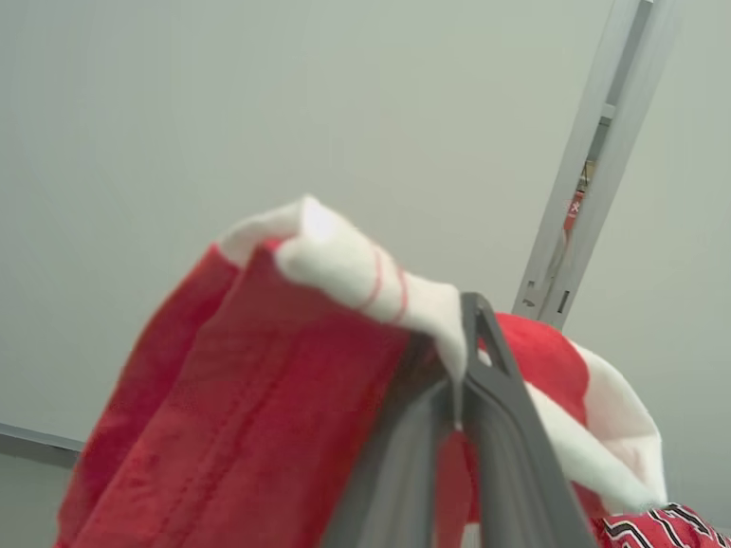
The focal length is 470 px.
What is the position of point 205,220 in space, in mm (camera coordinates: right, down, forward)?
(-210, -72, 659)

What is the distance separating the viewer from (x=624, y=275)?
62.5 cm

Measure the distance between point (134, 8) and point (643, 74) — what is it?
0.626 m

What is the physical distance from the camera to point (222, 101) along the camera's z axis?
60.6 centimetres

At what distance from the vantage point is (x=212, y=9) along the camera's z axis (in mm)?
570

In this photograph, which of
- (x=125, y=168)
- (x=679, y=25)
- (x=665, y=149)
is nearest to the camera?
(x=679, y=25)

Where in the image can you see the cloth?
(429, 301)

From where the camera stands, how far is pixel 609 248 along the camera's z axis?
0.617 m

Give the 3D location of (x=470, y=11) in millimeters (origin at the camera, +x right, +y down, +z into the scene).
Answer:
(126, -317, 541)

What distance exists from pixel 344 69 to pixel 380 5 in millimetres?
86

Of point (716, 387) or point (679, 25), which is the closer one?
point (679, 25)

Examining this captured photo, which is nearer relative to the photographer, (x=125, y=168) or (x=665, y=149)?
(x=665, y=149)

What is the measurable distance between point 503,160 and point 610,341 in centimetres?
32.0

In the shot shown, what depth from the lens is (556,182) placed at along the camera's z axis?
599 millimetres

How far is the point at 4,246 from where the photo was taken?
698 mm

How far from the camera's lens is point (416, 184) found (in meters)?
0.617

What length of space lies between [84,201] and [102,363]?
0.239 meters

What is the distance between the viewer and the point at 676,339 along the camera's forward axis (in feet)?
2.113
